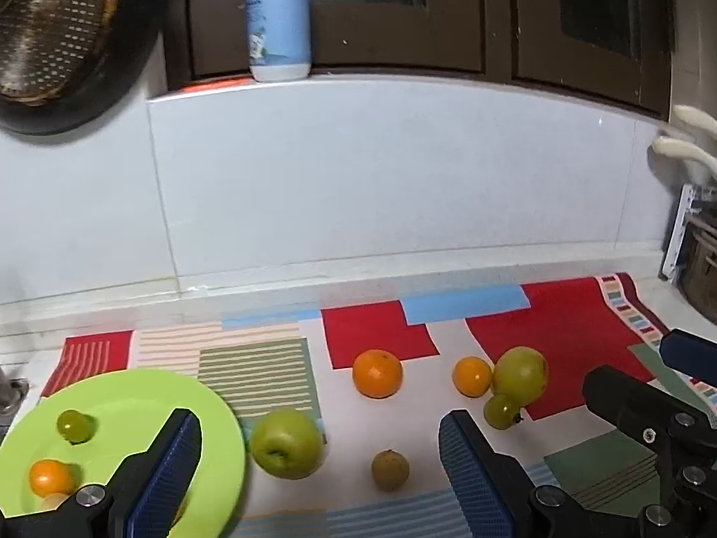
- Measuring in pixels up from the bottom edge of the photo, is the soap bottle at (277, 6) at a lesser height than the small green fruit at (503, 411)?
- no
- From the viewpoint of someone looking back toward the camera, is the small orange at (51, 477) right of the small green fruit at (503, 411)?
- yes
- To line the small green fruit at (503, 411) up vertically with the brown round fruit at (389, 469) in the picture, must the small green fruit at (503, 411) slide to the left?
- yes
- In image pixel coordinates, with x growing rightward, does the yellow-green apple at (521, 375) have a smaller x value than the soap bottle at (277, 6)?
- no
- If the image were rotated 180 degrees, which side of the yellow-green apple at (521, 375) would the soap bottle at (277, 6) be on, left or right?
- right
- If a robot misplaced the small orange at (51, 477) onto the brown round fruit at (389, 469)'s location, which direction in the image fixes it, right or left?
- left
